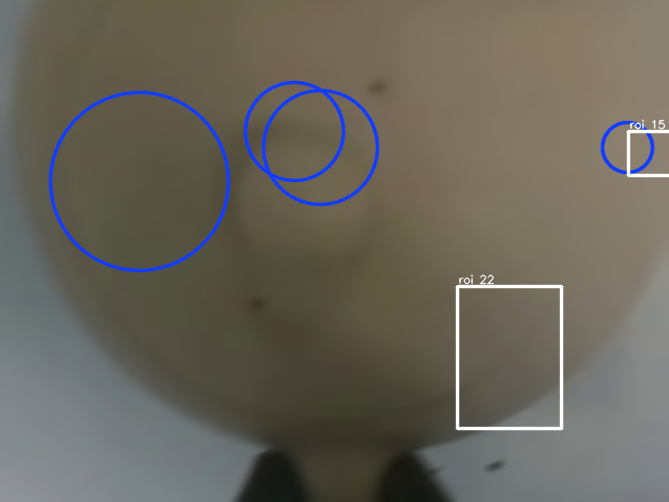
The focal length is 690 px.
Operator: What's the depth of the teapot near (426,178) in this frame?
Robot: Judging by eye, the teapot near (426,178) is 11.8 centimetres from the camera.
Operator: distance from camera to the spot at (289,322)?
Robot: The distance between the lens and the spot at (289,322) is 12.4 centimetres.
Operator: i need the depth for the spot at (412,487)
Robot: Looking through the camera, the spot at (412,487) is about 10.0 centimetres away.
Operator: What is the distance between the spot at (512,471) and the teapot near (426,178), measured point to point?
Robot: The real-world distance between the spot at (512,471) and the teapot near (426,178) is approximately 7.7 centimetres.
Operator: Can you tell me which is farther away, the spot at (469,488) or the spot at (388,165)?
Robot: Comparing the spot at (469,488) with the spot at (388,165), the object at greater depth is the spot at (469,488).
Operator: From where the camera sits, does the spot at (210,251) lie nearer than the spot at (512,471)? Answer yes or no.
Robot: Yes.
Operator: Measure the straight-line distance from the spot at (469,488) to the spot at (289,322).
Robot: Taking depth into account, the spot at (469,488) and the spot at (289,322) are 6.6 centimetres apart.
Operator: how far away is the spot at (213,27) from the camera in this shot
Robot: From the lens, the spot at (213,27) is about 11.4 centimetres away.
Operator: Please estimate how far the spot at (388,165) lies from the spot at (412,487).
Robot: The actual distance between the spot at (388,165) and the spot at (412,487) is close to 5.1 centimetres.
